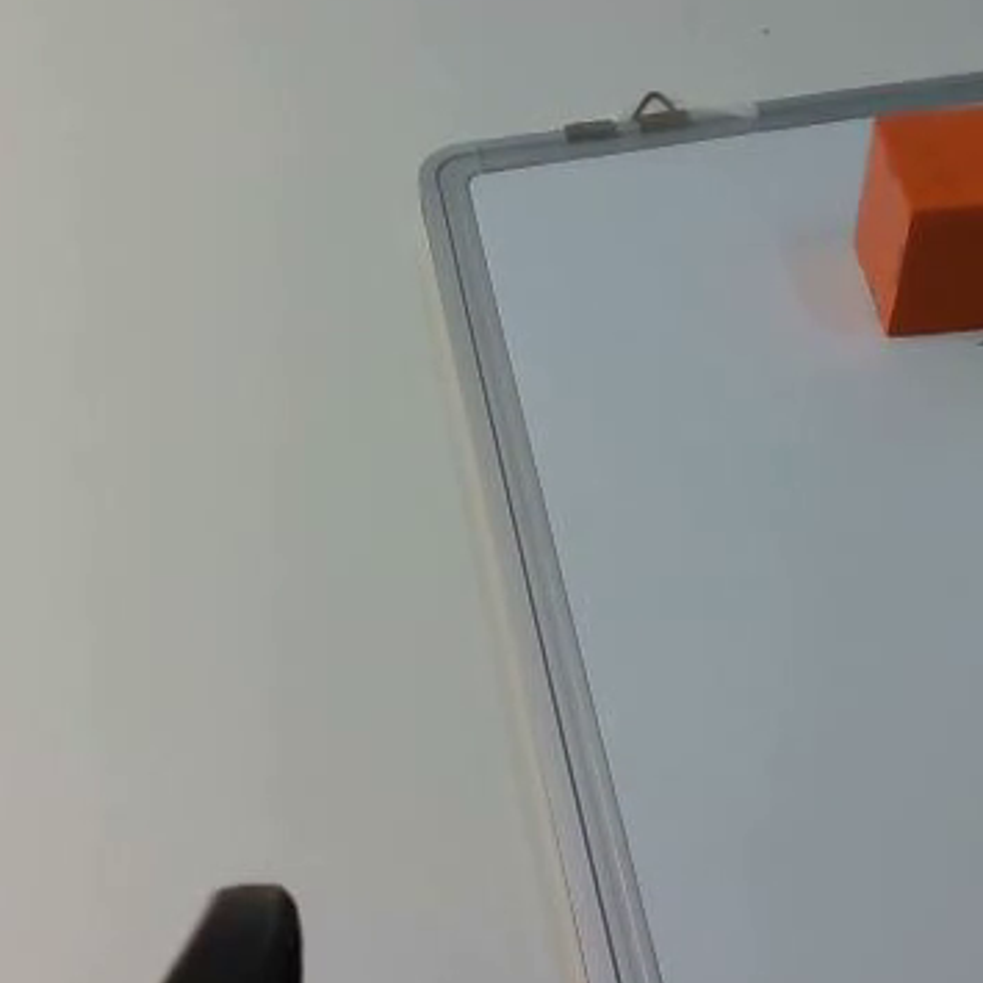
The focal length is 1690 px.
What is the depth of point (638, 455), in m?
0.514
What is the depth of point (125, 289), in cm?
59.3
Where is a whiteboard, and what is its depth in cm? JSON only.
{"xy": [909, 596], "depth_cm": 47.0}
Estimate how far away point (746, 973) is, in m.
0.402
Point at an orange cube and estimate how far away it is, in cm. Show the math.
Location: (970, 195)
Edge pixels: (957, 108), (977, 328)
Size in pixels = √((977 - 957)² + (328 - 108)²) = 221 px
Real size ≈ 6.7 cm
Distance from the camera = focal length × real size / size in pixels = 1690 × 6.7 / 221 = 51.2 cm
